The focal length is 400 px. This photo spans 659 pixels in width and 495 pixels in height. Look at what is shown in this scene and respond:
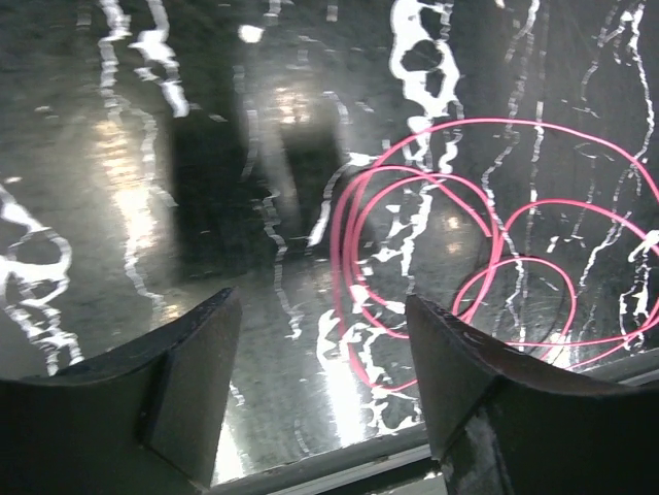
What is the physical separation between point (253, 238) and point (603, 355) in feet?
0.71

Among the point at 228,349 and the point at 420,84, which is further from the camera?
the point at 420,84

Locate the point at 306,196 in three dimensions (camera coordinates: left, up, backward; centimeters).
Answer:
(1.0, 2.1, -15.7)

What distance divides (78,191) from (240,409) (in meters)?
0.12

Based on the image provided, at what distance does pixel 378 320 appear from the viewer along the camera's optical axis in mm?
187

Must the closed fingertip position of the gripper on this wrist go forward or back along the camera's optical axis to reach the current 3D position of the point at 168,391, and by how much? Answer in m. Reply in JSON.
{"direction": "back", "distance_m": 0.072}

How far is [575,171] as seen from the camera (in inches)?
7.18

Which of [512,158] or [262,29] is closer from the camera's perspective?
[262,29]

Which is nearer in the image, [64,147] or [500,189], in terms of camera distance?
[64,147]

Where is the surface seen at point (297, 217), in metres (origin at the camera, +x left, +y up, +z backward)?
(0.013, 0.013, -0.159)

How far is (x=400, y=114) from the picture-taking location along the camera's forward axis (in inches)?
6.05

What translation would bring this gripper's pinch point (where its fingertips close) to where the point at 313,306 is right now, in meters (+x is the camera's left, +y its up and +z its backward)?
(0.006, -0.005, -0.027)

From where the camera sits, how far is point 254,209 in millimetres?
154

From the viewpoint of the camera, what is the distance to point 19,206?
0.13 metres

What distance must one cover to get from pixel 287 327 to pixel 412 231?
68 mm

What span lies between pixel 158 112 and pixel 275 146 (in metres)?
0.04

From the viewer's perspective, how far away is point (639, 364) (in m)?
0.25

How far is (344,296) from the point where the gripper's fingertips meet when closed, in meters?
0.03

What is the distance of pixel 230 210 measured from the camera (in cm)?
15.2

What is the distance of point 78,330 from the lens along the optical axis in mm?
154

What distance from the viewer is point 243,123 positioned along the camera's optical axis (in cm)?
14.2

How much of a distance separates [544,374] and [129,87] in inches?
5.61

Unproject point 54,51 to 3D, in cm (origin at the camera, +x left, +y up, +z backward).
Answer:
(8.4, 6.1, -12.1)

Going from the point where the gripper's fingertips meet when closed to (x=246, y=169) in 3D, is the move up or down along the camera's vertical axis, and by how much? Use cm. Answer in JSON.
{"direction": "up", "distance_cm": 4.9}

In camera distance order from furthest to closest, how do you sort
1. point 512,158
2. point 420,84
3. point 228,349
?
point 512,158
point 420,84
point 228,349

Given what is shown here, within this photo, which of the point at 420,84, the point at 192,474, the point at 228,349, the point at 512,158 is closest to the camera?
the point at 192,474

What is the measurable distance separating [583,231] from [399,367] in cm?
11.3
